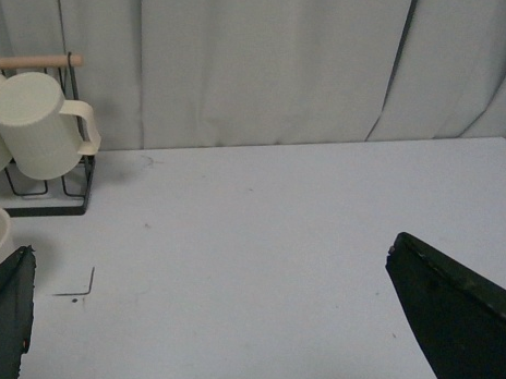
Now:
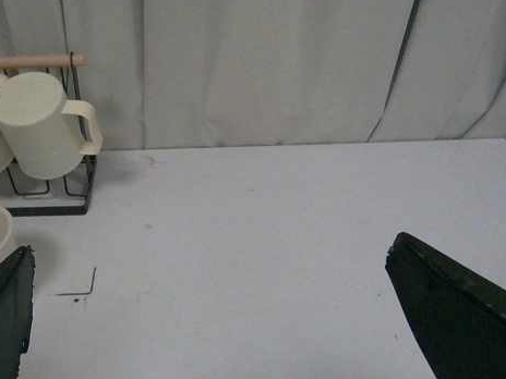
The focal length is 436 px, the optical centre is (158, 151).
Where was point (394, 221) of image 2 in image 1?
[394, 221]
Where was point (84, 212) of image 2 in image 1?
[83, 213]
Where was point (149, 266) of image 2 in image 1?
[148, 266]
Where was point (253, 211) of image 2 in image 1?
[252, 211]
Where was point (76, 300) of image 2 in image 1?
[75, 300]
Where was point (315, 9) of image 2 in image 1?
[313, 8]
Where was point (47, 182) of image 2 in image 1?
[45, 182]
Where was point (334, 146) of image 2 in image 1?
[332, 145]
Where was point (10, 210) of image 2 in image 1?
[8, 211]
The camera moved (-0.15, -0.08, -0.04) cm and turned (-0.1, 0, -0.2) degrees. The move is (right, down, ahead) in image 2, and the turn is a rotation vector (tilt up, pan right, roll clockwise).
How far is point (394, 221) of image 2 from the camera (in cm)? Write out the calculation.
In image 1: (394, 221)
Lens distortion: small
With the camera's turn undone = (394, 221) rotated by (0.1, 0, 0.2) degrees = (394, 221)
Disparity in x = 394 - 394 = 0 px, too small to triangulate
Depth ≈ 50.5 cm
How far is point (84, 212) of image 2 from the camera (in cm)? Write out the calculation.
In image 1: (83, 213)
Lens distortion: small
With the camera's turn undone = (83, 213) rotated by (0.1, 0, 0.2) degrees = (83, 212)
Disparity in x = 83 - 84 = -1 px, too small to triangulate
Depth ≈ 52.9 cm
